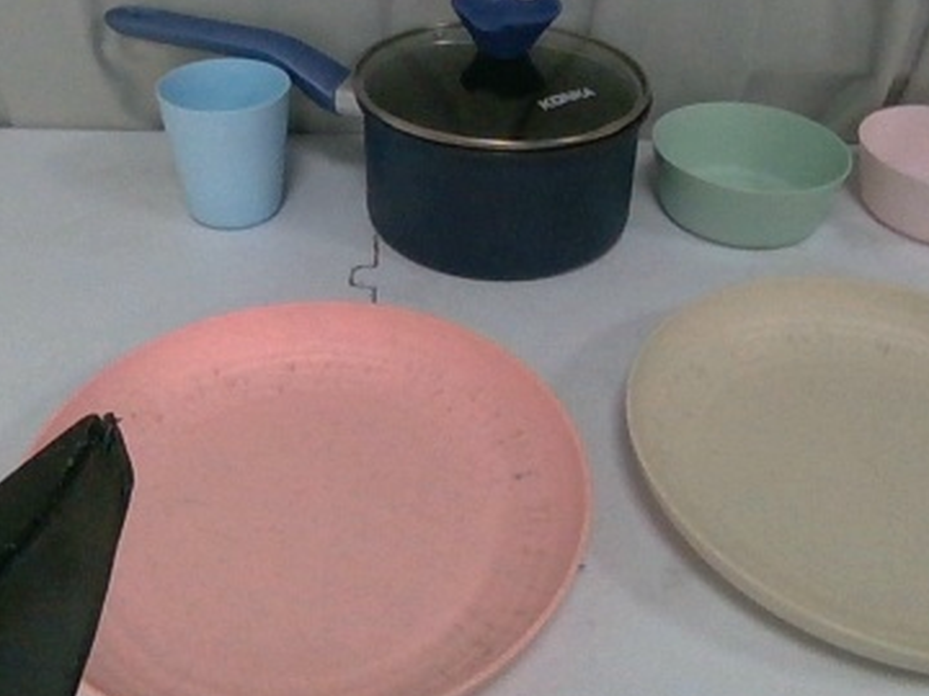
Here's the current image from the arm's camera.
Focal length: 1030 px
The off-center distance of the beige plate @ (809, 413) from the gripper centerline is 16.6 centimeters right.
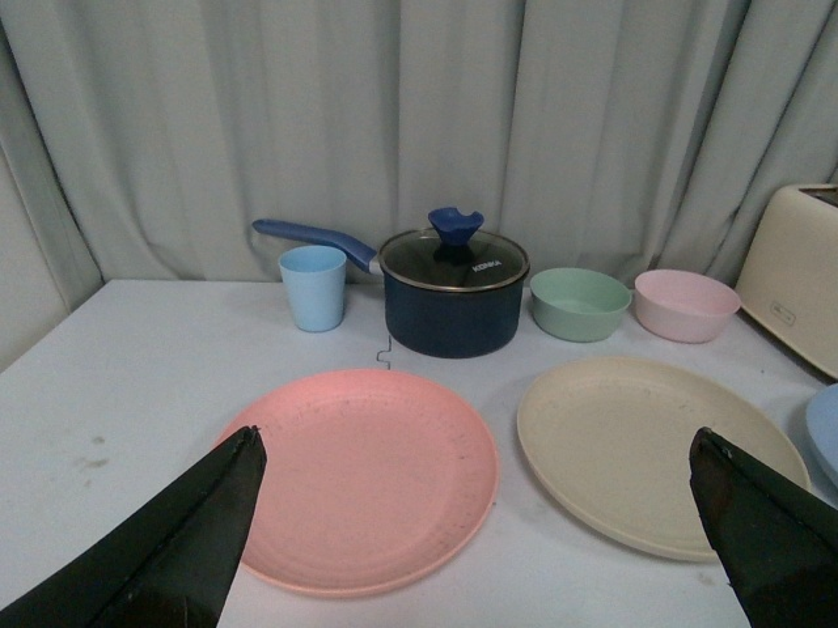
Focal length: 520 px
The off-center distance of the beige plate @ (609, 425) from the gripper centerline is 16.6 centimeters right.
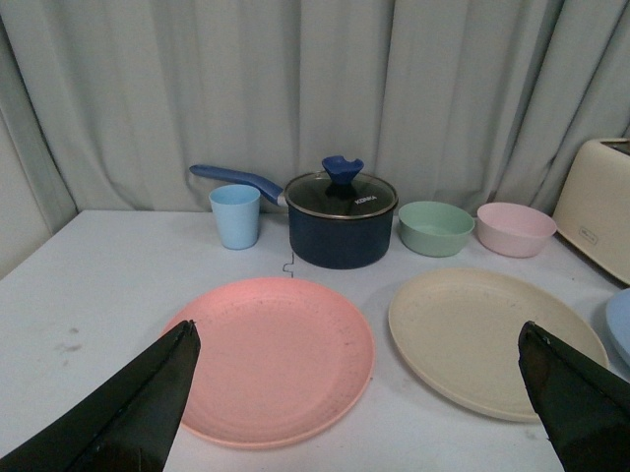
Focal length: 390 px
The off-center distance of the pink plate @ (285, 364) from the gripper centerline is 3.9 centimeters left.
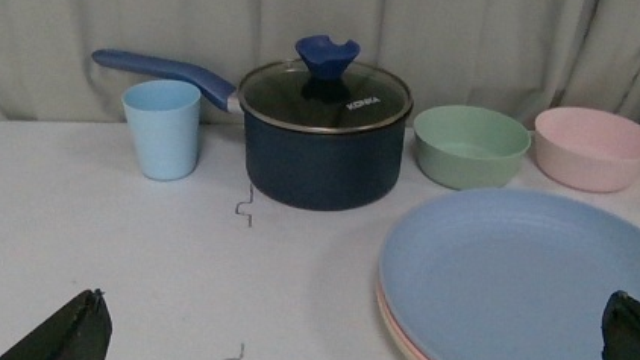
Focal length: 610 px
The off-center distance of the blue plate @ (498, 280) from the gripper centerline is 15.9 centimeters right.
